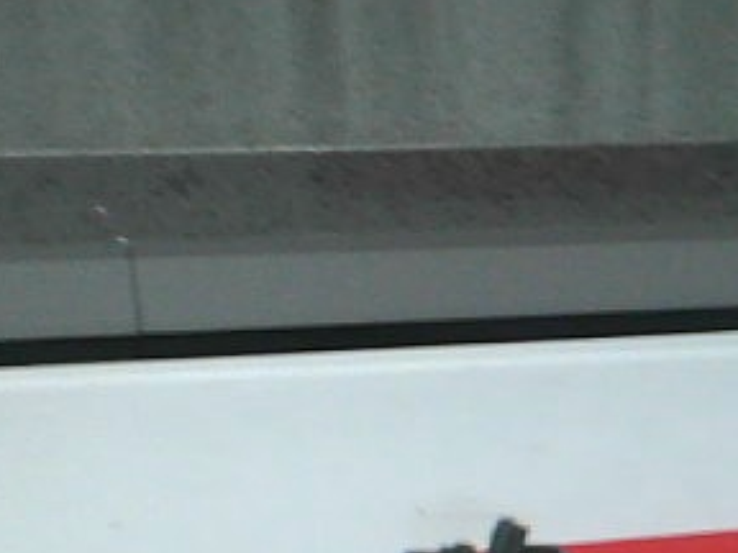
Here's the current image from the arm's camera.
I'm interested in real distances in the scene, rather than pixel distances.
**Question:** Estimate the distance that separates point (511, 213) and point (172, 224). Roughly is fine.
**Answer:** 14 centimetres

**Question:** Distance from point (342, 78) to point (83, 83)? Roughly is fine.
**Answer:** 12 centimetres

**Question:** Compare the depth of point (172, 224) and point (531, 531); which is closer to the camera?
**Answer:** point (531, 531)

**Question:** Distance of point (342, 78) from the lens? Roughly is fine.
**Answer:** 61 centimetres

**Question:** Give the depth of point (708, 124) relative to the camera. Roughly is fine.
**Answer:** 55 centimetres

